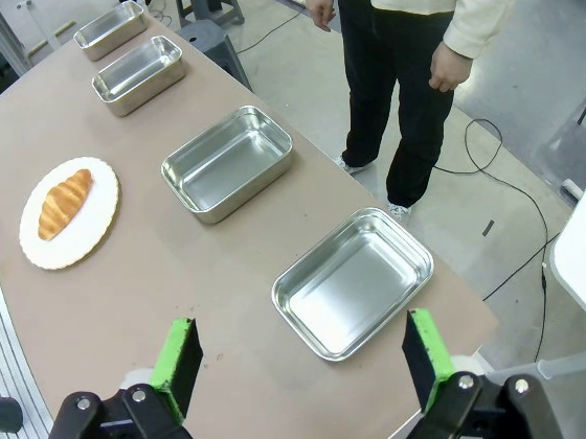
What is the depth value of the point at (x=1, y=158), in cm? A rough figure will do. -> Around 70 centimetres
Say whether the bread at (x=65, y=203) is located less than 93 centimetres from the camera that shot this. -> Yes
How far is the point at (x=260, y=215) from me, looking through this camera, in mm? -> Around 560 millimetres
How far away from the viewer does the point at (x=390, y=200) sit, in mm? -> Around 1469 millimetres
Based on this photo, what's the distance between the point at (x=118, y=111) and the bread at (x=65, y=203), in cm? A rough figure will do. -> Around 22 centimetres
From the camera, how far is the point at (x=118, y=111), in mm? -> Around 667 millimetres
